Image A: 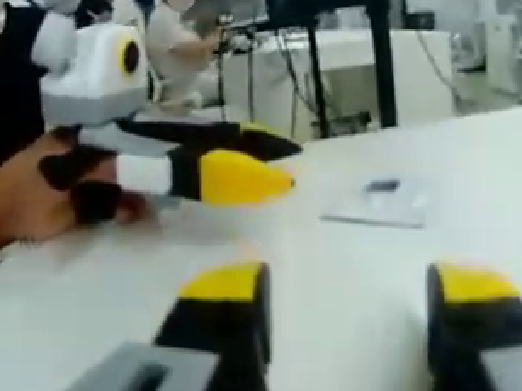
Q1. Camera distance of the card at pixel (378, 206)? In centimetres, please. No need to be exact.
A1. 22 centimeters

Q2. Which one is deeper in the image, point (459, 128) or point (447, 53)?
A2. Point (447, 53)

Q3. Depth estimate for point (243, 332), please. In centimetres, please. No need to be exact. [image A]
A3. 8 centimeters

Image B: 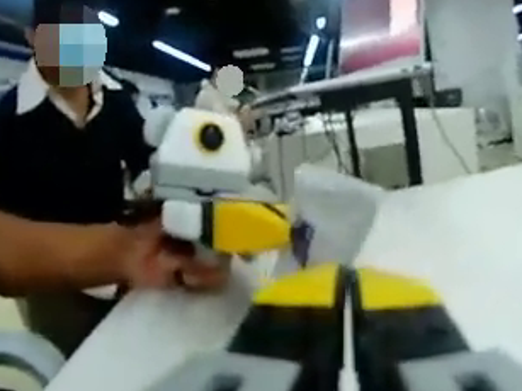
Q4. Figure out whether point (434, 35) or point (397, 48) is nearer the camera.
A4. Point (397, 48)

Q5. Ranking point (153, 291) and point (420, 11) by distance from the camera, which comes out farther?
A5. Point (420, 11)

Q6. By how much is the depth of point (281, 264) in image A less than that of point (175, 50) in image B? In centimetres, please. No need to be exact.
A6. 527 centimeters

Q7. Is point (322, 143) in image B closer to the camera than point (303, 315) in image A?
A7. No

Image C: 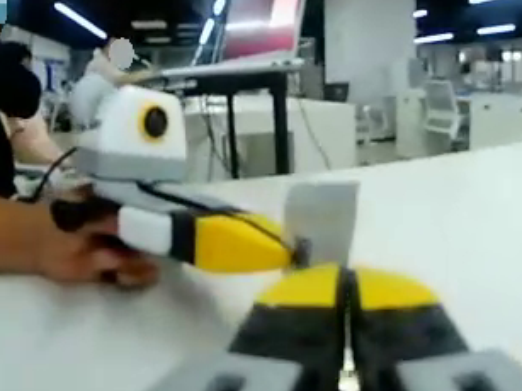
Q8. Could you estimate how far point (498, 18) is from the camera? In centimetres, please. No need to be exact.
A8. 394 centimeters

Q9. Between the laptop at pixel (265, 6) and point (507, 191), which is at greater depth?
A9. The laptop at pixel (265, 6)

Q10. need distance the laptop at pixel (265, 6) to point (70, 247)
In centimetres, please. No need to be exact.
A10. 64 centimeters

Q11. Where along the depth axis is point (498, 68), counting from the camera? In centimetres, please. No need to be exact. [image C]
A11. 384 centimeters

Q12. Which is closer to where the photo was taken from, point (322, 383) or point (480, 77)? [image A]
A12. Point (322, 383)

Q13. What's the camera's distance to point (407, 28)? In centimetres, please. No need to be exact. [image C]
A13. 416 centimeters

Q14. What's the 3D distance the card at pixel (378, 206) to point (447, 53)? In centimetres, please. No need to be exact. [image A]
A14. 182 centimeters

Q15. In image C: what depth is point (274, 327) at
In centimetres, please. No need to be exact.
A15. 9 centimeters

